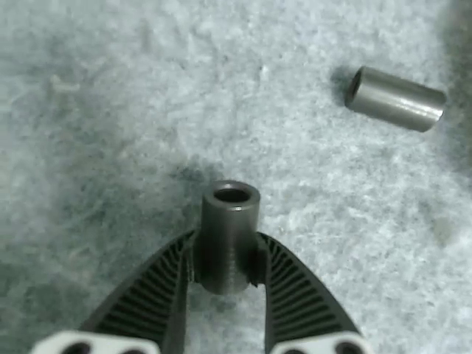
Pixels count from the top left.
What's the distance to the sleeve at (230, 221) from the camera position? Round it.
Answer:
4 inches
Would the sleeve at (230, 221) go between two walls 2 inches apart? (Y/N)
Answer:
Y
